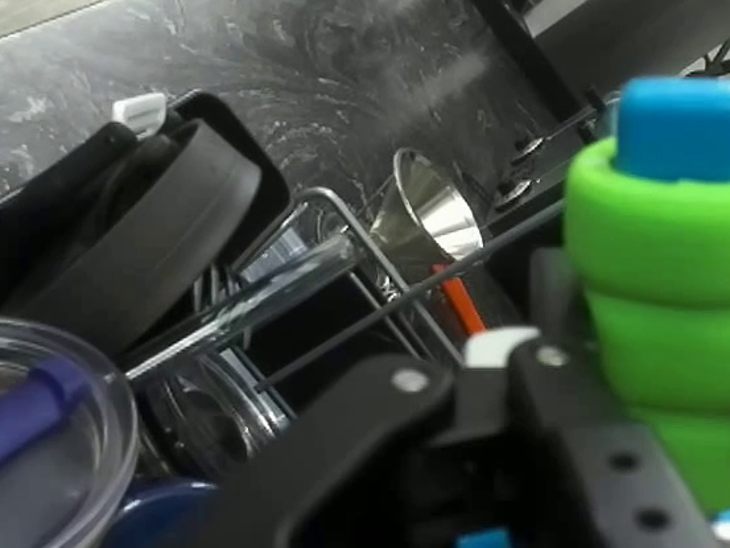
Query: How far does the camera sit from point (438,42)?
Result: That's 48.5 in.
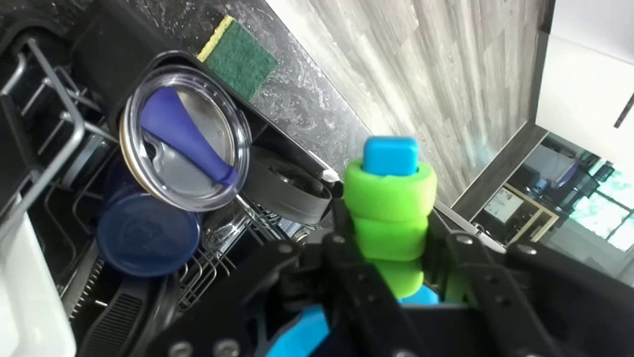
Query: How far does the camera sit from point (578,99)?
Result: That's 158.9 in.
